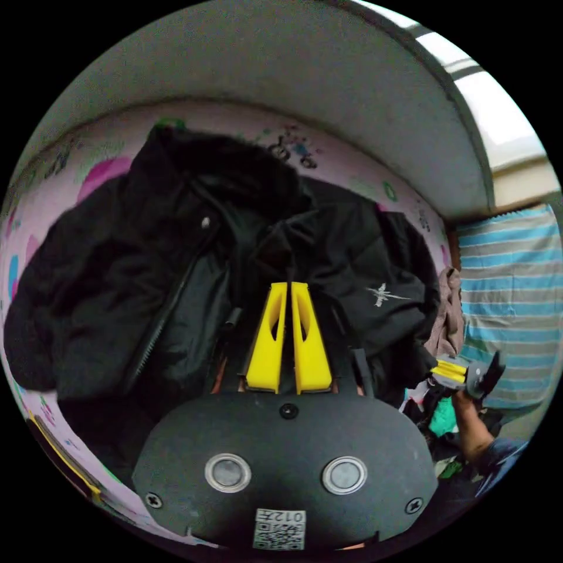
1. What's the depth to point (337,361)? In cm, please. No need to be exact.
Its depth is about 7 centimeters.
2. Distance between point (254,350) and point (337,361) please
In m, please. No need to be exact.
~0.04 meters
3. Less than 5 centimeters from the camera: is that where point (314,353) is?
no
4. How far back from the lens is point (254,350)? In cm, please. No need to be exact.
7 centimeters.
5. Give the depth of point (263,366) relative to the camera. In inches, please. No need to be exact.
About 3 inches.
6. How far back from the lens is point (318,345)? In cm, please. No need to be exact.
8 centimeters, roughly.
